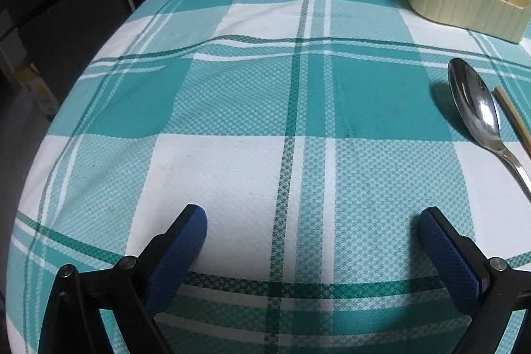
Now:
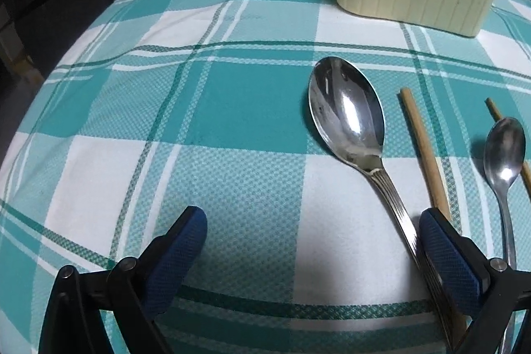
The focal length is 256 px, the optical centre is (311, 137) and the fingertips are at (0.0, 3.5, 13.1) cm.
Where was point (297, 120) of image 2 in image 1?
[436, 113]
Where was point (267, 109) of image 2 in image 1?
[407, 103]
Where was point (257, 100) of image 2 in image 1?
[394, 95]
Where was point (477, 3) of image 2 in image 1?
[525, 15]
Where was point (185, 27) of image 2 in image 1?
[273, 20]
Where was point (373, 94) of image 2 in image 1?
[488, 92]
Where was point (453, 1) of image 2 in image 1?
[508, 14]
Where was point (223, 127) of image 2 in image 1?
[374, 119]
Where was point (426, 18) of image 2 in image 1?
[487, 27]
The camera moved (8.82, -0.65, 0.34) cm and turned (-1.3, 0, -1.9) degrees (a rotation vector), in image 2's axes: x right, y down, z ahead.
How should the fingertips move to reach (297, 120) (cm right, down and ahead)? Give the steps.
In image 1: (436, 113)
Lens distortion: too large to triangulate
Depth: about 14.6 cm
Right of the camera = (x - centre x) * depth / focal length = (297 - 311) * 14.6 / 256 = -0.8 cm
Down from the camera = (y - centre y) * depth / focal length = (120 - 137) * 14.6 / 256 = -1.0 cm
Offset = (right, down, depth) - fingertips = (-0.8, -1.0, 14.6) - (0.0, 3.5, 13.1) = (-0.8, -4.5, 1.5) cm
Between the fingers? no
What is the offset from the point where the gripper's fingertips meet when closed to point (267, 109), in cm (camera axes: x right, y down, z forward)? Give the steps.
In image 1: (407, 103)
Lens distortion: small
Corrected for the turn = (407, 103) rotated by (1.3, 0, 1.9) degrees = (408, 100)
Shift in x = 408 - 267 = 141 px
Pixels from centre = 408 - 311 = 97 px
Depth = (focal length * move right - pixels from centre * move ahead) / shift = (256 * 8.82 - 97 * 0.34) / 141 = (2257.92 - 32.98) / 141 = 2224.94 / 141 = 15.8 cm
Right of the camera = (x - centre x) * depth / focal length = (267 - 311) * 15.8 / 256 = -2.7 cm
Down from the camera = (y - centre y) * depth / focal length = (109 - 137) * 15.8 / 256 = -1.7 cm
Offset = (right, down, depth) - fingertips = (-2.7, -1.7, 15.8) - (0.0, 3.5, 13.1) = (-2.7, -5.2, 2.7) cm
Between the fingers? no
